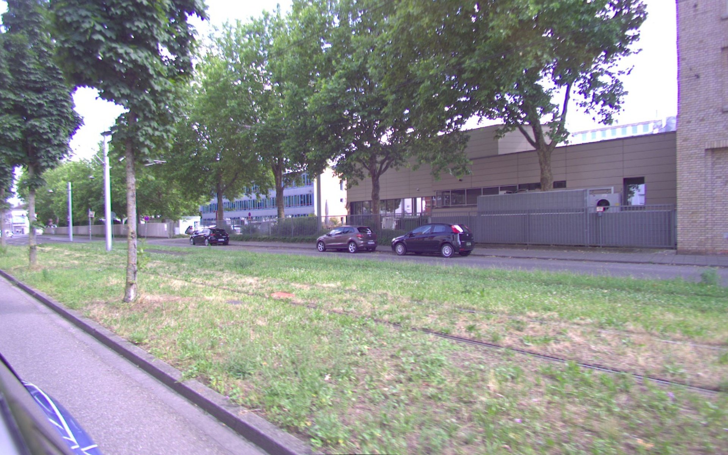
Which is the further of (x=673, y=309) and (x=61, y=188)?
(x=61, y=188)

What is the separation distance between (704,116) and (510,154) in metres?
8.80

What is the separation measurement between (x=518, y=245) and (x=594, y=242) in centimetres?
320

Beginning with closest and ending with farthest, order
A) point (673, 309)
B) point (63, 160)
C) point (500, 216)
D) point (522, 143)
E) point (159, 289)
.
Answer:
point (673, 309), point (159, 289), point (63, 160), point (500, 216), point (522, 143)

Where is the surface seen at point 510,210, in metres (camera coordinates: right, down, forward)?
(7.55, -0.78, 18.80)

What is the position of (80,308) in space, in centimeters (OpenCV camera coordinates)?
(-498, 142, 679)

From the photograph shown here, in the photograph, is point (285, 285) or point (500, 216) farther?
point (500, 216)

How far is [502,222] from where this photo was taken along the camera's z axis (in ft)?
63.0

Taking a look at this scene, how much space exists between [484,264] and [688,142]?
357 inches

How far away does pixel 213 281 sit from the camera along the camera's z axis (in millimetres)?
9935

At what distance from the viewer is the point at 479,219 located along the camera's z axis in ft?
65.5

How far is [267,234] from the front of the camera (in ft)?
113

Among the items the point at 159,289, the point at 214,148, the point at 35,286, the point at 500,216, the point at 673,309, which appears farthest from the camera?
the point at 214,148

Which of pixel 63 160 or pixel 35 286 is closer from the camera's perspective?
pixel 35 286

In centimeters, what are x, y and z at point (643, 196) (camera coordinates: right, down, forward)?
(1536, -157, 2038)

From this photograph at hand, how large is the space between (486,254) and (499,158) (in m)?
7.59

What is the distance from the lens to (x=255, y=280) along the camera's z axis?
9.97m

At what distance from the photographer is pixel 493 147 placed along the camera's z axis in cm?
2699

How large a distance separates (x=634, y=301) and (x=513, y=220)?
42.4ft

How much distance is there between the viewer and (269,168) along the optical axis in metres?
36.7

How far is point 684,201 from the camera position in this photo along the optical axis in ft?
47.0

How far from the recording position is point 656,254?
580 inches

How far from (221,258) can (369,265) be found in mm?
7847
